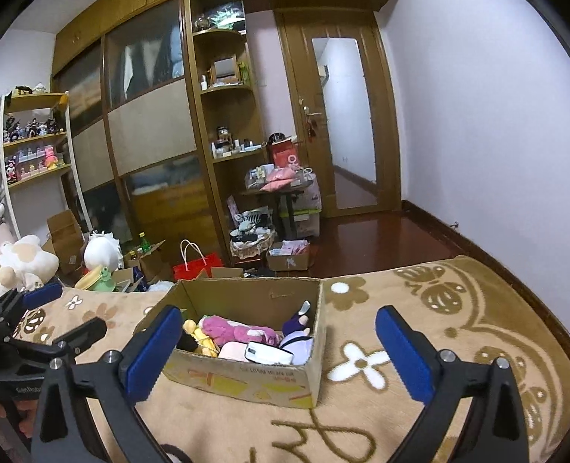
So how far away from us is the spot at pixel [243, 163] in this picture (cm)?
The distance between the lens and the spot at pixel [243, 163] is 148.3 centimetres.

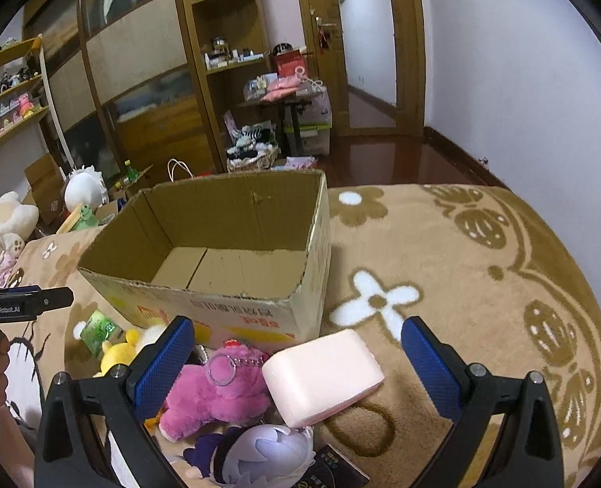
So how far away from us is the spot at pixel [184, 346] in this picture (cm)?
The distance between the lens and the spot at pixel [184, 346] is 8.9 centimetres.

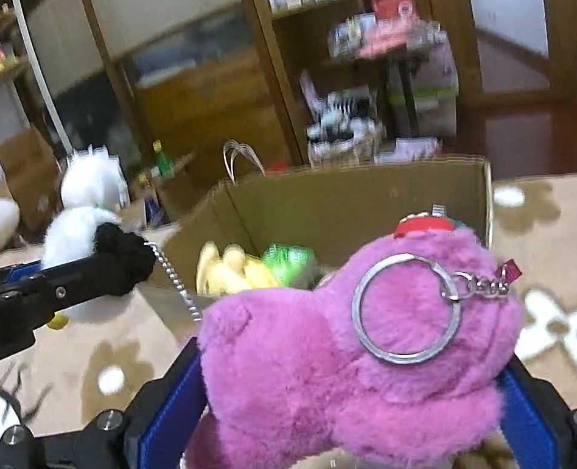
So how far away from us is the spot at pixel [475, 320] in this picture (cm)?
The distance between the lens and the spot at pixel [475, 320] is 8.0 centimetres.

